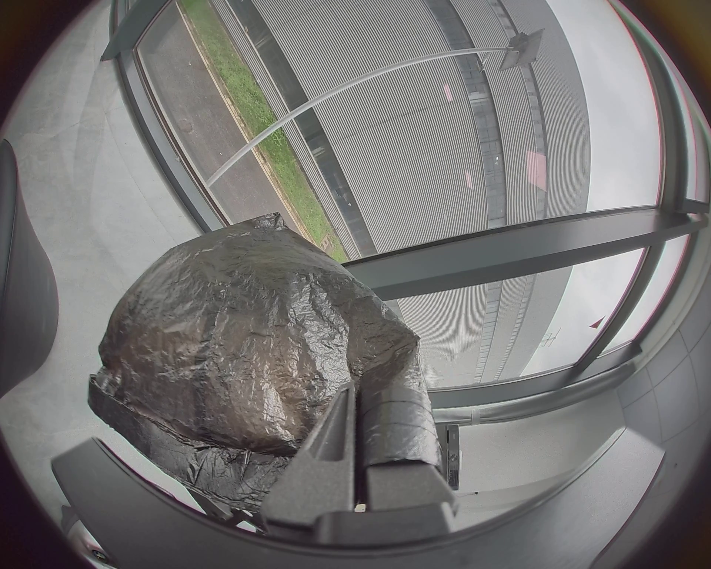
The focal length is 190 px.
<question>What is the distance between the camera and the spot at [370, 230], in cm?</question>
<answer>About 64.3 cm.</answer>
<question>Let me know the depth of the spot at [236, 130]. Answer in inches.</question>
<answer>The camera is 17.6 in from the spot at [236, 130].</answer>
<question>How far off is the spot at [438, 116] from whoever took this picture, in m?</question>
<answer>I'd estimate 0.407 m.</answer>
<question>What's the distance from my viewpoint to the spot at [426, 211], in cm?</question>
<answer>About 57.7 cm.</answer>
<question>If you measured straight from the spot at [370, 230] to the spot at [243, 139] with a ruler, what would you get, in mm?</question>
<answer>Somewhere around 532 mm.</answer>
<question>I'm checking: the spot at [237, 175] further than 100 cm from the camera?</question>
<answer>No</answer>
